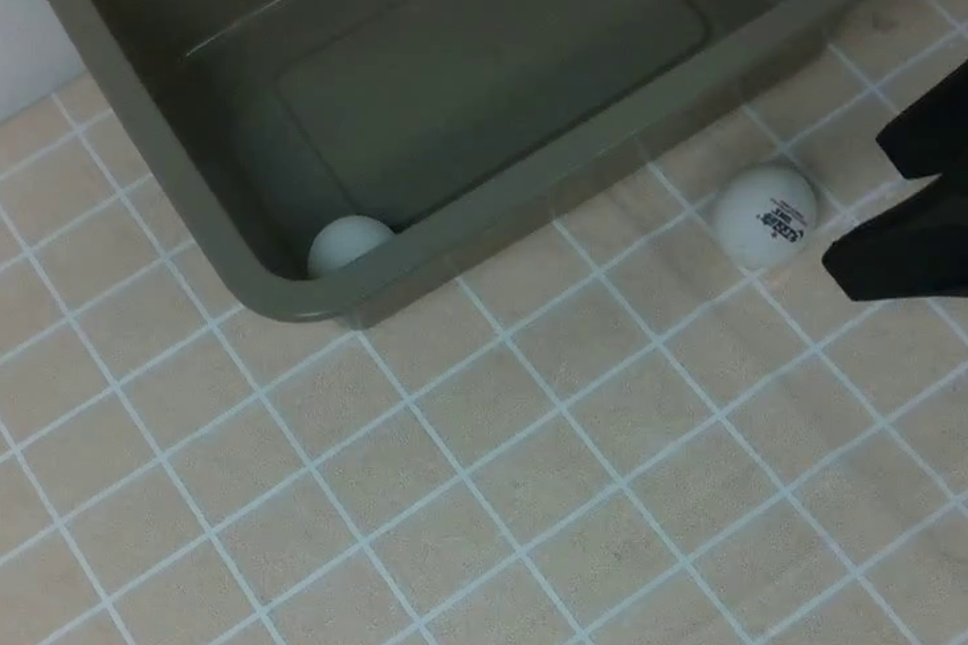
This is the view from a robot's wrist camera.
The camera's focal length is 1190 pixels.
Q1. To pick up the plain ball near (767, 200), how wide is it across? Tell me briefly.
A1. Around 4 cm across.

